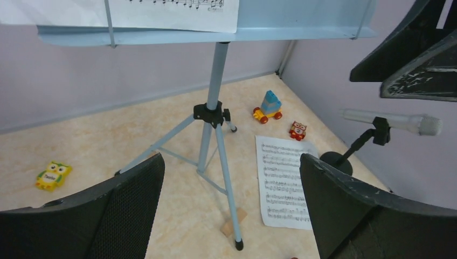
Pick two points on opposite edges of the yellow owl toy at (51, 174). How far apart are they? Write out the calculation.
Physical span ≈ 5.2 cm
Edges: (46, 169), (61, 184)
Span in the image = √((61 − 46)² + (184 − 169)²) = 21 px
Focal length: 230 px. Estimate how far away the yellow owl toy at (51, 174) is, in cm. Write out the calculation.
Depth = focal length × physical span / span in the image = 230 × 5.2 / 21 = 57.0 cm
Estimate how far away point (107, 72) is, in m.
0.674
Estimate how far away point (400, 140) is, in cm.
73.0
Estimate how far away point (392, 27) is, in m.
0.662
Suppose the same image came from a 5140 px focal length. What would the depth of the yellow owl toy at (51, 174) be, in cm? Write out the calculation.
Depth = focal length × physical span / span in the image = 5140 × 5.2 / 21 = 1272.8 cm
